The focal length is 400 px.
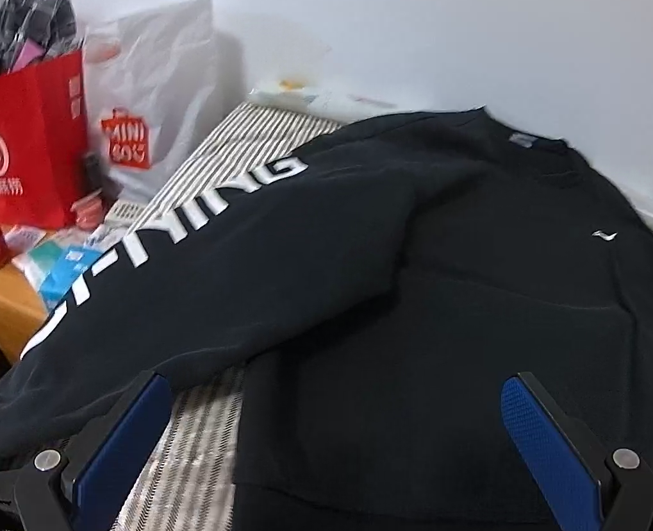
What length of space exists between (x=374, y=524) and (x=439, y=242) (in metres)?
0.262

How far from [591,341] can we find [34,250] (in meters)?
0.714

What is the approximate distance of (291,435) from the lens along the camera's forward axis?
20.3 centimetres

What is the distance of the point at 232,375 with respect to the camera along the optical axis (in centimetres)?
24.9

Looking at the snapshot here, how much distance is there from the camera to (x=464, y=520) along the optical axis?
18.0 centimetres

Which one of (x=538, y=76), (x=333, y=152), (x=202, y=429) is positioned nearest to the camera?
(x=202, y=429)

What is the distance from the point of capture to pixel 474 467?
0.665 feet

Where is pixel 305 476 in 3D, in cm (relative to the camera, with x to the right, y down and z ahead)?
(-1.2, 11.1, 18.6)

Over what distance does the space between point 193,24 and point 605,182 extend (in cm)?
68.1

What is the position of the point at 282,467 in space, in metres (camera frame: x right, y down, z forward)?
(-0.023, 0.103, 0.182)

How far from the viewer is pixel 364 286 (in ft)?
0.874

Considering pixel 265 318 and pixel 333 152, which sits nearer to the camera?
pixel 265 318

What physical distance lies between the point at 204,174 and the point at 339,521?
356mm

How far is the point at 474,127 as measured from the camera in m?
0.516

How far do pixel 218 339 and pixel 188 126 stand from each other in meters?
0.422

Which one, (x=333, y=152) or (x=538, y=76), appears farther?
(x=538, y=76)

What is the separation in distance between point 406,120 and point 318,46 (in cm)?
18.8

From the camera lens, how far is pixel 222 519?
18.0 cm

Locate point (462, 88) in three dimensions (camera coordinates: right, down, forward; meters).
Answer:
(0.207, -0.271, 0.537)

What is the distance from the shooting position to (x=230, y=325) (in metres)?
0.239

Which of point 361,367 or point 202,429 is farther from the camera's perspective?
point 361,367

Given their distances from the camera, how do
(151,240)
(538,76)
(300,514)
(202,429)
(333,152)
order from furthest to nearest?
1. (538,76)
2. (333,152)
3. (151,240)
4. (202,429)
5. (300,514)

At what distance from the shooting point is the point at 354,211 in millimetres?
321
